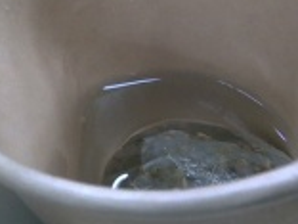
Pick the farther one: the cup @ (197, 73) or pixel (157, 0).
the cup @ (197, 73)
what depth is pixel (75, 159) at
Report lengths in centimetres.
11.8 centimetres
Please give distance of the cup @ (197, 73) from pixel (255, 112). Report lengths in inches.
0.8 inches
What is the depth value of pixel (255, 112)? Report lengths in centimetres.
12.6 centimetres
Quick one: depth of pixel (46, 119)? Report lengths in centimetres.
9.4 centimetres
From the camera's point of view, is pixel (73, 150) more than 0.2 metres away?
no
